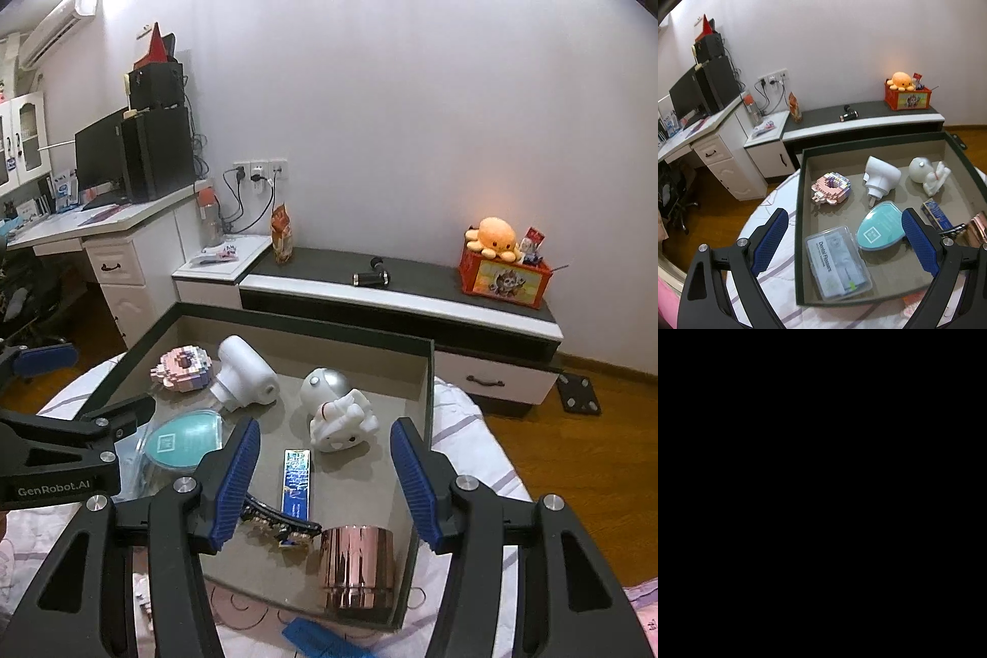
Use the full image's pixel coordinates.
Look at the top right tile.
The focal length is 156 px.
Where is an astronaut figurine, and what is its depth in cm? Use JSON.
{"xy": [928, 174], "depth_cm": 21.6}
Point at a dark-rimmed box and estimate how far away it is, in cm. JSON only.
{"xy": [799, 228], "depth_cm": 17.5}
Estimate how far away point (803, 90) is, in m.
1.086
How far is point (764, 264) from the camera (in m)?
0.066
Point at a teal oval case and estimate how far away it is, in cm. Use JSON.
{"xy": [881, 233], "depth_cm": 17.1}
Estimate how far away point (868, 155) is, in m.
0.280
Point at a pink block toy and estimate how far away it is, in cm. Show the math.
Location: (831, 188)
Edges: (811, 185), (850, 191)
Apparent size = √((850 − 811)² + (191 − 185)²) = 39 px
True size ≈ 6.3 cm
Distance from the camera = focal length × true size / apparent size = 156 × 6.3 / 39 = 25.2 cm
